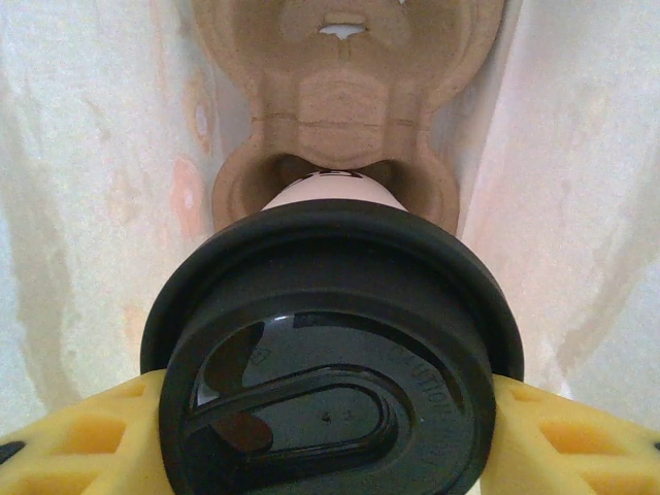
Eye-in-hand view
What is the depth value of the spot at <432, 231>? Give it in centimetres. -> 8.1 centimetres
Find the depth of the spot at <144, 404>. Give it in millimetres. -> 76 millimetres
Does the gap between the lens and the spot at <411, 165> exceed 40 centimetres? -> no
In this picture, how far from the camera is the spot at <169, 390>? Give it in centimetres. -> 7.5 centimetres
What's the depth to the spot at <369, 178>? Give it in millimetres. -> 185 millimetres
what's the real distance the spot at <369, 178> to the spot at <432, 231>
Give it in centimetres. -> 10.8 centimetres
